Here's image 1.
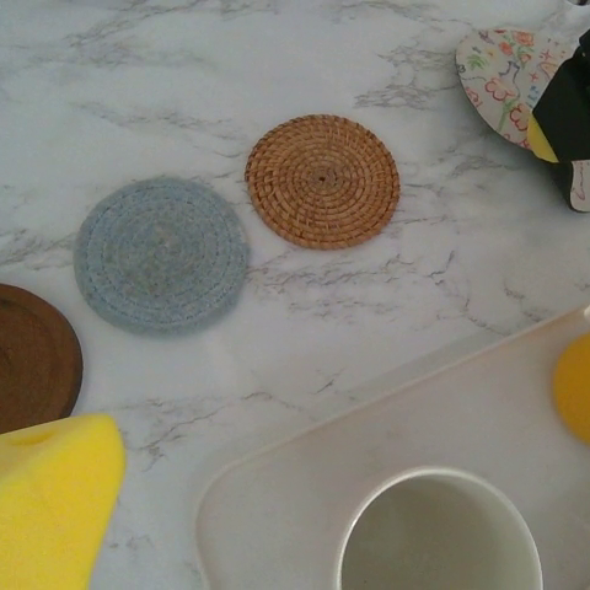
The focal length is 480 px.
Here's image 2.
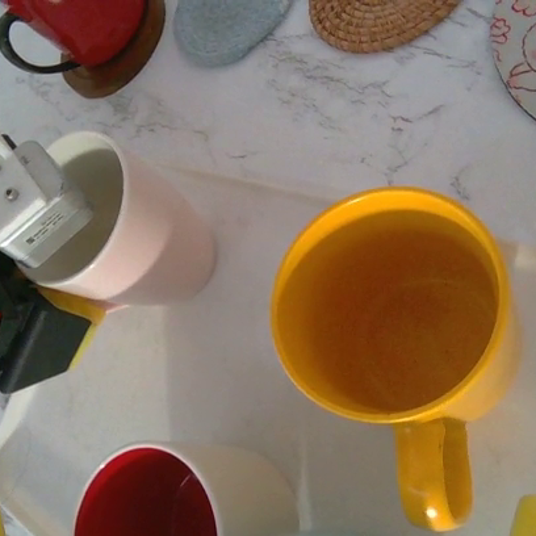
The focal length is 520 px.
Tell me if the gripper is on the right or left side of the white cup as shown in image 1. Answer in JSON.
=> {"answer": "left"}
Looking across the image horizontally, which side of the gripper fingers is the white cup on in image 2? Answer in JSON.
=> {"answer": "left"}
